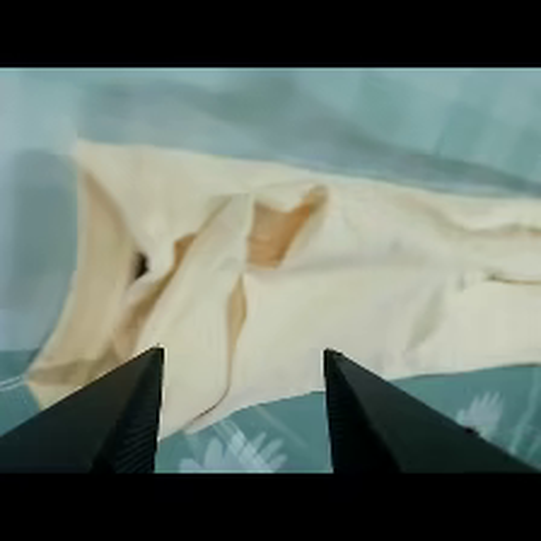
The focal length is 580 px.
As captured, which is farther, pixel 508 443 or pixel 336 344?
pixel 508 443

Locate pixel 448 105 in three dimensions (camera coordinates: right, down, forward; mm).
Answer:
(114, -102, 338)

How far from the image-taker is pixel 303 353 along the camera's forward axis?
0.376 meters

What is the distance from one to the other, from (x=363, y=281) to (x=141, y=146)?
18.7 centimetres

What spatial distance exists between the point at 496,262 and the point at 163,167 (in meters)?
0.302

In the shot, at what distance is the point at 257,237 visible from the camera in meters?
0.309

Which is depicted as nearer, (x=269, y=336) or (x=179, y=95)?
(x=179, y=95)

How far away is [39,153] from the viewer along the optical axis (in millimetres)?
223

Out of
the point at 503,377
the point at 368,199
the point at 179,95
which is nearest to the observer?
the point at 179,95

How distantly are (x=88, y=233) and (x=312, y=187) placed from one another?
123 millimetres

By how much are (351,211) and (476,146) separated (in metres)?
0.104

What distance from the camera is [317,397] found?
0.419 metres

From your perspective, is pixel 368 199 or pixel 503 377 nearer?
pixel 368 199

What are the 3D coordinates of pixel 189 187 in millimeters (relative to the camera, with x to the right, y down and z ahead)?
(-29, -43, 268)

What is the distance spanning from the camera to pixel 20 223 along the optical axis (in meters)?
0.234

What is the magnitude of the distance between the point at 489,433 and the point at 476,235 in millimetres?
303

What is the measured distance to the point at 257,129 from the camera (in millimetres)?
272

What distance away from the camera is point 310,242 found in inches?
13.04

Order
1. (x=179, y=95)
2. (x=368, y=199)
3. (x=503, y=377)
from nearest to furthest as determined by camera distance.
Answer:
1. (x=179, y=95)
2. (x=368, y=199)
3. (x=503, y=377)

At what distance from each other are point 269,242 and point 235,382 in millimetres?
92

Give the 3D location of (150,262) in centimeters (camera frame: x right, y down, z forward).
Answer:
(-4.9, -0.9, 27.9)

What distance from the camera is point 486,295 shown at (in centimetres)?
47.9

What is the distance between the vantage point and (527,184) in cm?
43.2
